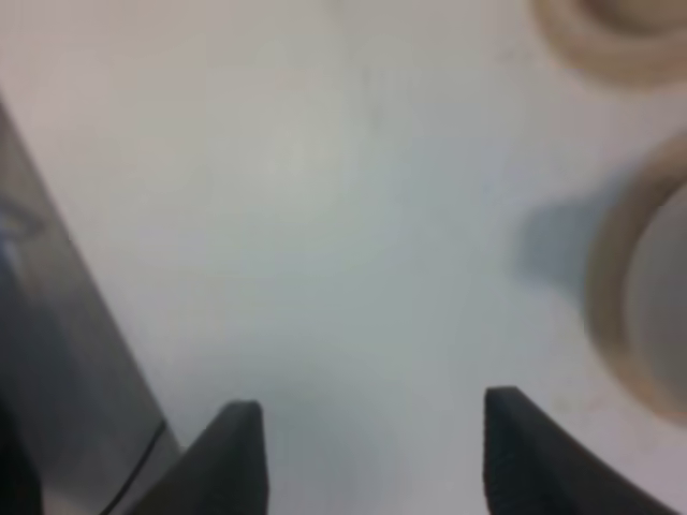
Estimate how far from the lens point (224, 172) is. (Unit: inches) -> It's about 10 inches away.
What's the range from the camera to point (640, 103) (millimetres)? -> Depth: 217 millimetres.
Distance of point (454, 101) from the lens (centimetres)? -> Approximately 23 centimetres.
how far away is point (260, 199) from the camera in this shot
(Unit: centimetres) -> About 26 centimetres.
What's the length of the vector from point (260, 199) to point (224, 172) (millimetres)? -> About 18 millimetres, straight-line.
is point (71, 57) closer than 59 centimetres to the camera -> Yes
